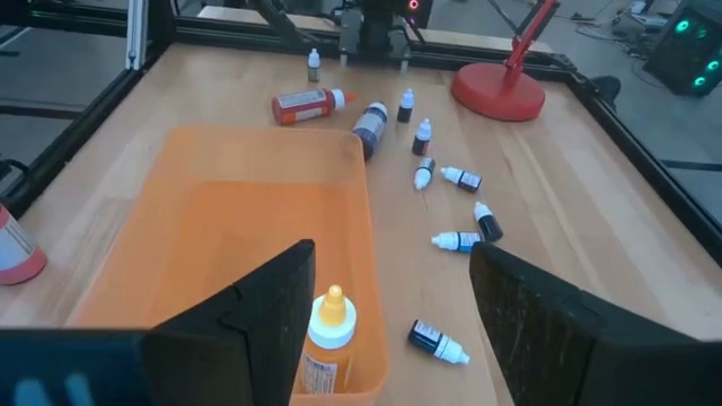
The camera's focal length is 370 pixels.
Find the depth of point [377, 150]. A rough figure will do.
Roughly 47 cm
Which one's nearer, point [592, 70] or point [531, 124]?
Point [531, 124]
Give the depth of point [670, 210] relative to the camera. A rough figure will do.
Roughly 45 cm
